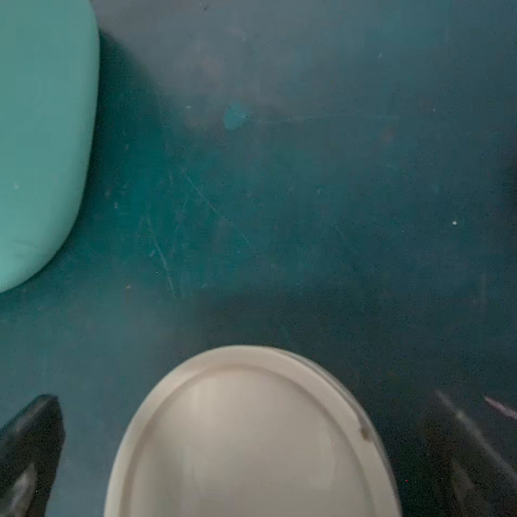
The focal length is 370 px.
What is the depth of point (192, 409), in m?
0.112
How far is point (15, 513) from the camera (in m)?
0.080
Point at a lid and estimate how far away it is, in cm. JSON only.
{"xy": [252, 454], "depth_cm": 10.2}
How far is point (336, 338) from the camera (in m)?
0.121
